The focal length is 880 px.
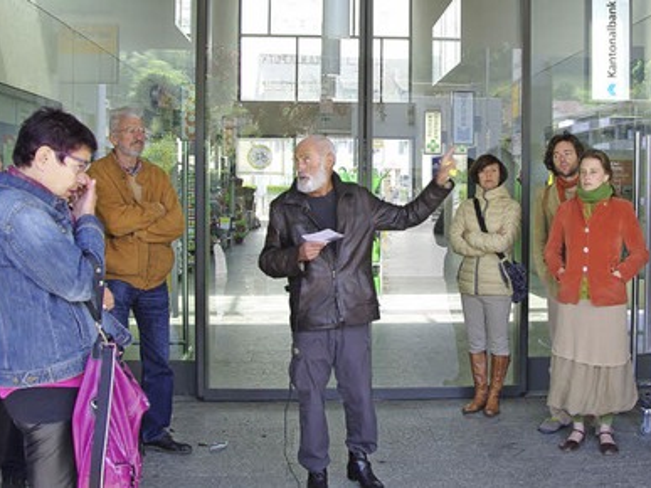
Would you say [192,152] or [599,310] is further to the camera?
[192,152]

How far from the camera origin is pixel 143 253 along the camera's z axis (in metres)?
4.71

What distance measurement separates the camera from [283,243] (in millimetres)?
4274

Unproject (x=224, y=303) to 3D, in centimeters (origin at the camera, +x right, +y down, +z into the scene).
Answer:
(-70, 42, 617)

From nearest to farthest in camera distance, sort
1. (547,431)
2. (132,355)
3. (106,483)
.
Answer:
1. (106,483)
2. (547,431)
3. (132,355)

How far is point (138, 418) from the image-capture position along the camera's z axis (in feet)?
9.09

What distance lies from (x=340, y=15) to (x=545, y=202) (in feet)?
6.42

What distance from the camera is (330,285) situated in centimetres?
413

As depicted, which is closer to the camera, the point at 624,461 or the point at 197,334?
the point at 624,461

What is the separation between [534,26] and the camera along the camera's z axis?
6.11m

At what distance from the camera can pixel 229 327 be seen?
20.3 ft

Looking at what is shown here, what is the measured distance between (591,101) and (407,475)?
3145 millimetres

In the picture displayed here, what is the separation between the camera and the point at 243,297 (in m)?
6.21

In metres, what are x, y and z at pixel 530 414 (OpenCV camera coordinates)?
(1.33, 1.11, 5.64)

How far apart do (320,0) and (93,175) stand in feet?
7.61

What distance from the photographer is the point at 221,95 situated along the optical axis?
605cm

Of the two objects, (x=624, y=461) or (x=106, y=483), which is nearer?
(x=106, y=483)

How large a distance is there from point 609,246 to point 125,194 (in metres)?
2.62

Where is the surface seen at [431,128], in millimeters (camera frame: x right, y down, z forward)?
(745, -810, 6149)

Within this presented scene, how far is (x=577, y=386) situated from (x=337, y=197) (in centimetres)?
181

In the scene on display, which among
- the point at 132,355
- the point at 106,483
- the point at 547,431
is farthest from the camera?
the point at 132,355

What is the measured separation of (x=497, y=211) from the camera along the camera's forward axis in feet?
18.1

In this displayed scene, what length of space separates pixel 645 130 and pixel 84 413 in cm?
493
